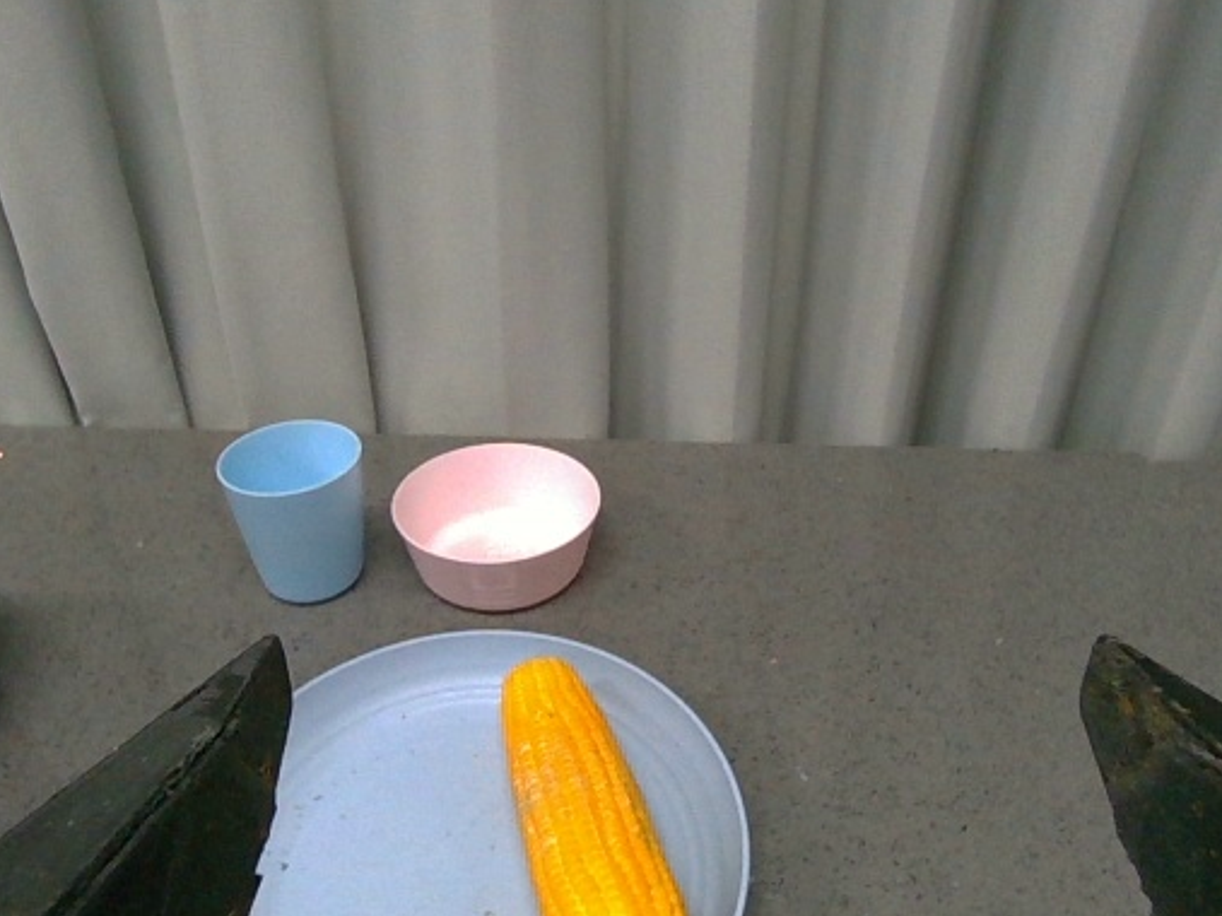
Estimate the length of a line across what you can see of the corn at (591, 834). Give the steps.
Actual span ≈ 4.8 cm
Endpoints: (527, 851), (651, 820)
Apparent span = √((651 − 527)² + (851 − 820)²) = 128 px
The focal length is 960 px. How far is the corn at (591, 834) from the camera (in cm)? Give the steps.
Distance from the camera = focal length × actual span / apparent span = 960 × 4.8 / 128 = 36.0 cm
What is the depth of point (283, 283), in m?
0.640
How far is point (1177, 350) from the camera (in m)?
0.643
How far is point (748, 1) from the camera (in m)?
0.548
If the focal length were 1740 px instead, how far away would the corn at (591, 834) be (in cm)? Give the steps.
Distance from the camera = focal length × actual span / apparent span = 1740 × 4.8 / 128 = 65.2 cm
